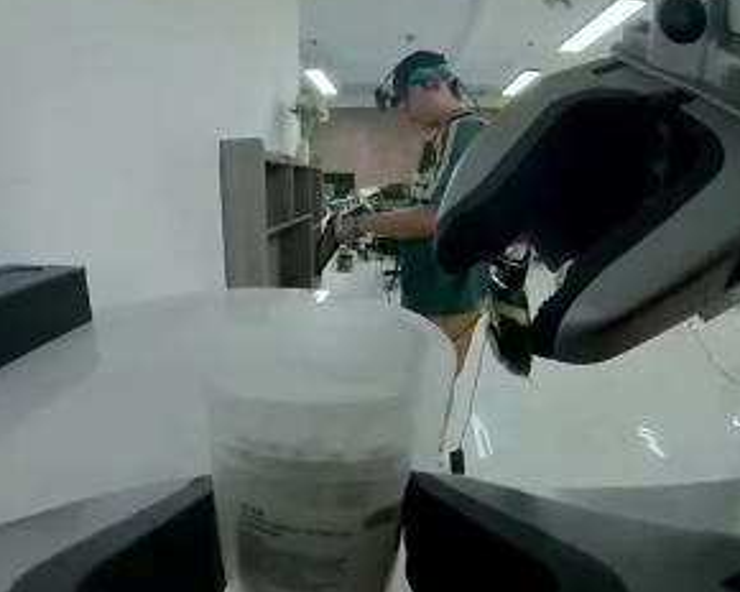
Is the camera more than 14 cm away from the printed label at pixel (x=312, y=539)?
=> No
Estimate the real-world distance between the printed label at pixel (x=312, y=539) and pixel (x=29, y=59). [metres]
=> About 0.658 m apart.
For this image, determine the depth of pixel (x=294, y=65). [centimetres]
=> Pixel (x=294, y=65) sits about 165.9 cm away.
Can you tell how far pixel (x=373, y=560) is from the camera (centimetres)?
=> The depth is 7.7 cm.
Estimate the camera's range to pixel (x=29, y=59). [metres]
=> It's about 0.358 m away.
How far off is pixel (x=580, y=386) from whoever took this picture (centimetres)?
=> The depth is 254.1 cm.
